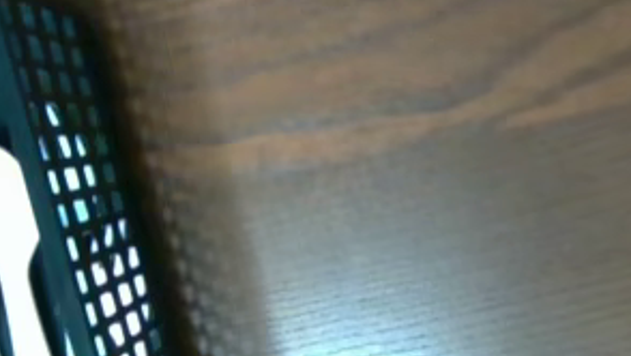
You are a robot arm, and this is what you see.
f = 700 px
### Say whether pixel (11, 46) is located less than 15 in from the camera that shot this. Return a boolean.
True

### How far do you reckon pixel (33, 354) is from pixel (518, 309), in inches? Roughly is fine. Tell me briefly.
Straight-line distance, pixel (33, 354) to pixel (518, 309): 9 in.

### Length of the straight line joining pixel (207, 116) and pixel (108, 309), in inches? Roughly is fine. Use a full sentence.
Measured point to point, pixel (207, 116) and pixel (108, 309) are 4 in apart.

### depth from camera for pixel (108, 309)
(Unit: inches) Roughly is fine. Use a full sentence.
Pixel (108, 309) is at a depth of 11 in.

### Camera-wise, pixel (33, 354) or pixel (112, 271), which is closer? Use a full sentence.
The nearer to the camera, of pixel (33, 354) and pixel (112, 271), is pixel (112, 271).

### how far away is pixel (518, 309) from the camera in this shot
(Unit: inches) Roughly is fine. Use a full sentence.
The z-distance from the camera to pixel (518, 309) is 12 in.

